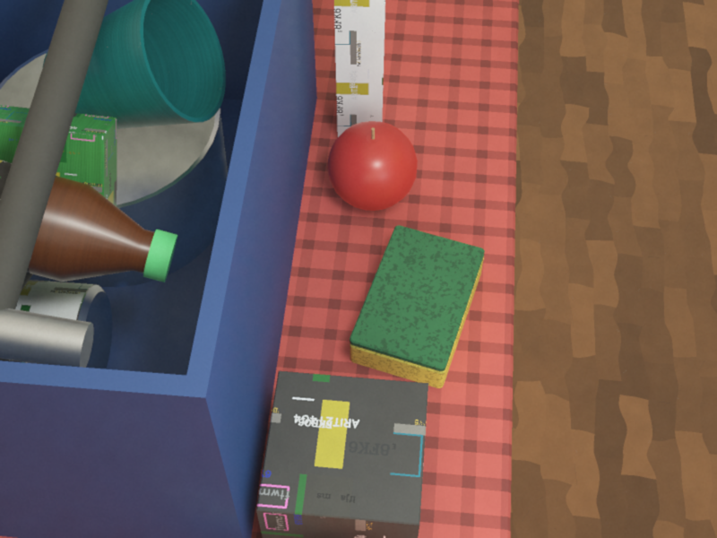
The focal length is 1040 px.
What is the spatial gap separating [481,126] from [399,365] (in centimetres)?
24.9

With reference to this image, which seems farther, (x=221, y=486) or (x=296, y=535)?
(x=296, y=535)

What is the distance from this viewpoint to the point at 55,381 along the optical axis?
48.1cm

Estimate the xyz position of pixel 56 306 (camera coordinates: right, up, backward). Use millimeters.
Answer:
(-196, -24, -674)

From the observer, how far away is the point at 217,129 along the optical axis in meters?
0.732

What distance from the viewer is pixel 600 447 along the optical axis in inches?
67.92

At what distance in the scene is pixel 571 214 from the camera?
2.000 meters

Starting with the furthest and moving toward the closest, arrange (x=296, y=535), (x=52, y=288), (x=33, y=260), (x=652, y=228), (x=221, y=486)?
(x=652, y=228) > (x=52, y=288) > (x=296, y=535) > (x=33, y=260) > (x=221, y=486)

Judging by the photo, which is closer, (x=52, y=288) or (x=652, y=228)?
(x=52, y=288)

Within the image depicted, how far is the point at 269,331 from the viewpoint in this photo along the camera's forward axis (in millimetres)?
682

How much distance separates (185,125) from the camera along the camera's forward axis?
2.766 ft

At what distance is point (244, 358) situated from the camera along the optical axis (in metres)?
0.583

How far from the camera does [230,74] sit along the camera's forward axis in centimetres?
85.4

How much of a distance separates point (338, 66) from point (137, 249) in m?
0.249

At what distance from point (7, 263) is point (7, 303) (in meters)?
0.022

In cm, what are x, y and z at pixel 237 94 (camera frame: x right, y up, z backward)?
(-10.2, 14.7, -87.2)

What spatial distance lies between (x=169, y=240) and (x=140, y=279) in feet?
0.507
